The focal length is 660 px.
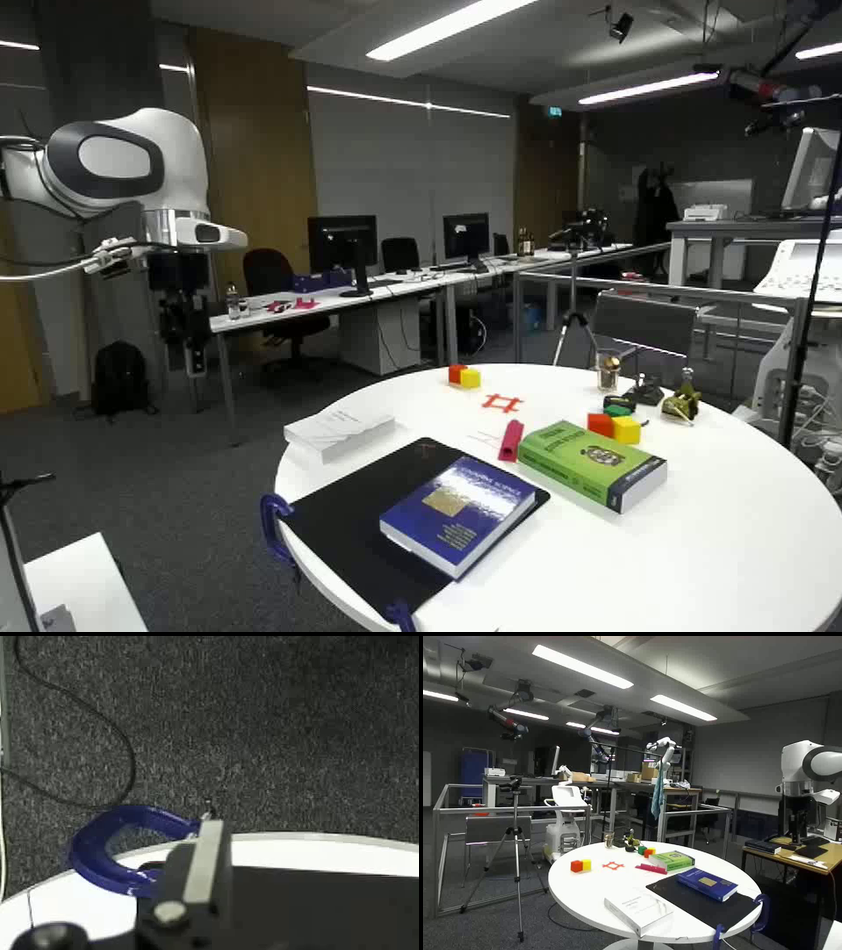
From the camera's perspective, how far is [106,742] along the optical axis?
4.573 ft

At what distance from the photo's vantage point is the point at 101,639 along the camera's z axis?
133.8 cm

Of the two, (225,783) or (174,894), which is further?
(225,783)

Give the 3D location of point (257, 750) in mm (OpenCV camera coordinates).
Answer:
(99, -86, 1314)

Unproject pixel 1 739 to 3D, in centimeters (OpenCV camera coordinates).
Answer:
(-43.8, -11.6, 145.7)

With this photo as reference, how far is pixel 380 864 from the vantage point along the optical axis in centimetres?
54.9

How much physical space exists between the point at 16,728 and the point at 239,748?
0.48m

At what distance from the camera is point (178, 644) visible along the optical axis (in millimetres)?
1299

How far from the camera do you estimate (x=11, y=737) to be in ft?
4.75

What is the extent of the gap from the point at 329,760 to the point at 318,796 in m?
0.08

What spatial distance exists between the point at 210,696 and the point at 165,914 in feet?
3.98

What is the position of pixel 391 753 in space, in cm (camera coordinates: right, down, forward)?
(35.4, -7.7, 124.8)

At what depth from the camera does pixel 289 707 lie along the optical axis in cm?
127.5

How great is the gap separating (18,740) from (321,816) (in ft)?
2.18

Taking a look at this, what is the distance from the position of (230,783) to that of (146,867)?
763mm

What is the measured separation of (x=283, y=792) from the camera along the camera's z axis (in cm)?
132.2

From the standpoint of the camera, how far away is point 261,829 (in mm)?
1353

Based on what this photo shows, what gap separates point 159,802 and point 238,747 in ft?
0.69

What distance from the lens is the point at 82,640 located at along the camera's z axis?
1.35 m
